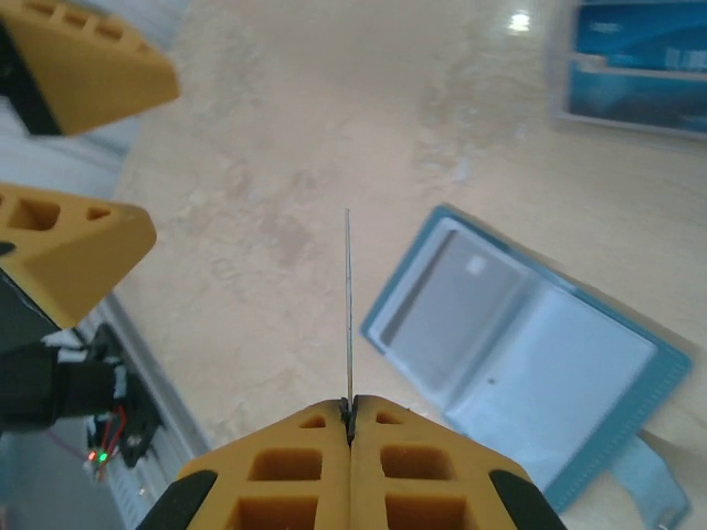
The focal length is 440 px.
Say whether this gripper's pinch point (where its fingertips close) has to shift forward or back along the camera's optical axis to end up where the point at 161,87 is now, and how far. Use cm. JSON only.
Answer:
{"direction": "forward", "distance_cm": 9.3}

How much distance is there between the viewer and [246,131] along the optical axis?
1.495 ft

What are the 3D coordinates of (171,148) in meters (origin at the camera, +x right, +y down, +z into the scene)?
(-0.232, -0.147, 0.560)

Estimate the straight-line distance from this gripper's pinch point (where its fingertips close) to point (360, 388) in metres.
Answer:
0.216

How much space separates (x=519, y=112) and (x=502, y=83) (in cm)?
2.6

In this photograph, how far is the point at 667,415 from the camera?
19.5 cm

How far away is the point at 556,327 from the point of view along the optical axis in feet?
0.738

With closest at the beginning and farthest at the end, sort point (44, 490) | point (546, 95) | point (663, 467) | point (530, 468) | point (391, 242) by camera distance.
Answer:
point (663, 467)
point (530, 468)
point (546, 95)
point (391, 242)
point (44, 490)

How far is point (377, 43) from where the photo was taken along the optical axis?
0.359m

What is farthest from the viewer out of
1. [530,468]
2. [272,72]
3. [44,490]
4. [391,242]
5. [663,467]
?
[44,490]

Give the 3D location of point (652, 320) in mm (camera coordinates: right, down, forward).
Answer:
(143, 28, 205)

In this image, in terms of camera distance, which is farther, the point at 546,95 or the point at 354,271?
the point at 354,271

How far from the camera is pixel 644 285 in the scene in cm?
21.0

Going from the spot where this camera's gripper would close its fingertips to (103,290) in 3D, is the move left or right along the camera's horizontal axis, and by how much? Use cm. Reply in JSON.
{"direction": "left", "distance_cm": 7.5}

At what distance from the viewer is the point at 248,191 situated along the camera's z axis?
43.4 cm

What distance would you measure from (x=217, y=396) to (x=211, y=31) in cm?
45.0

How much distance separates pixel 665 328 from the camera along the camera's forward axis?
20.1cm

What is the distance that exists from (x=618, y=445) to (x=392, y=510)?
19.0 centimetres

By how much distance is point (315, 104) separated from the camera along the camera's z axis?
15.48 inches

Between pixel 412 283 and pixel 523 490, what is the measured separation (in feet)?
0.746

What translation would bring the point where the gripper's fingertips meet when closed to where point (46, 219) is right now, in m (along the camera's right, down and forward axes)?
(-0.087, -0.046, 0.028)

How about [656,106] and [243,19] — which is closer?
[656,106]

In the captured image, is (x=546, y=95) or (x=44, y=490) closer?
(x=546, y=95)

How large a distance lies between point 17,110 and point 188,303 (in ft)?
0.990

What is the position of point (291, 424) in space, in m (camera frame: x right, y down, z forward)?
(-0.011, 0.029, 0.078)

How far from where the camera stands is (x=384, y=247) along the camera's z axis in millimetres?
313

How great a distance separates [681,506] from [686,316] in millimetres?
80
